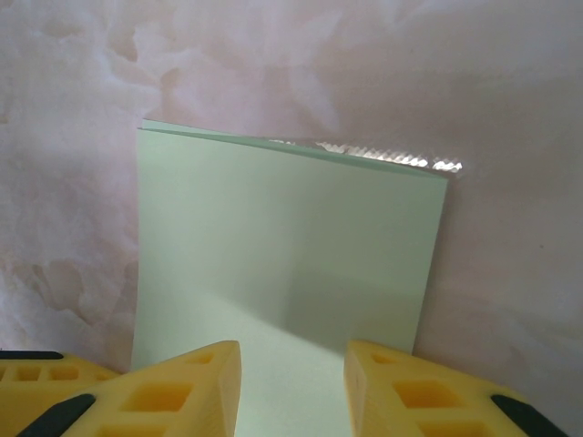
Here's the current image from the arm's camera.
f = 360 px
range to the paper at (291, 237): 0.09 metres.
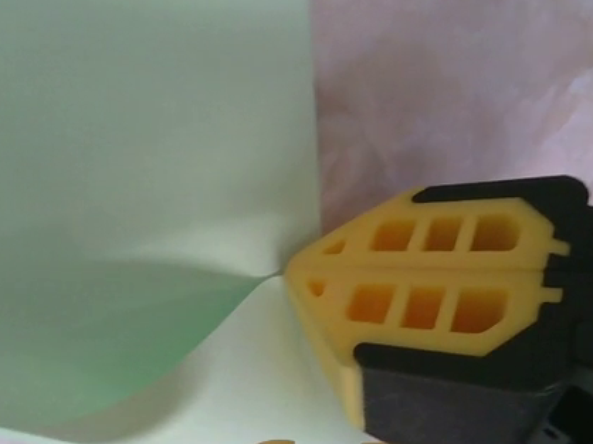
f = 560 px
range to pixel (268, 403): 0.15 metres.
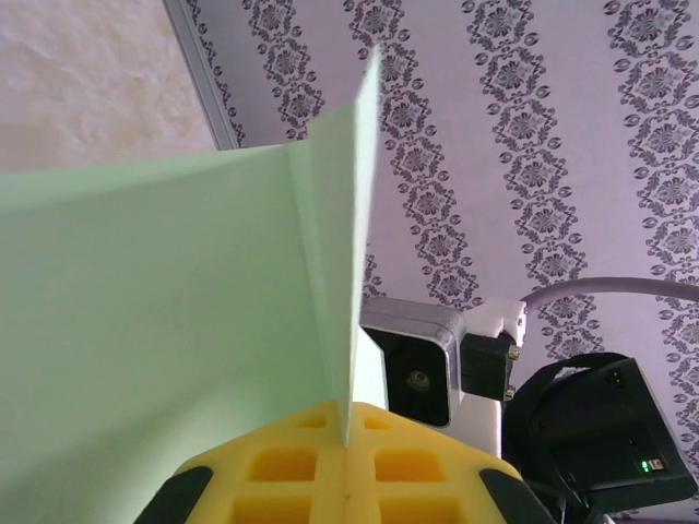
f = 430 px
range to pixel (525, 443): 0.20 metres.
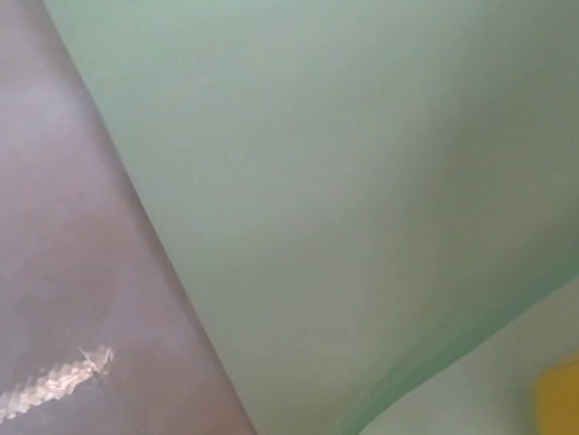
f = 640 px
range to the paper at (381, 131): 0.10 metres.
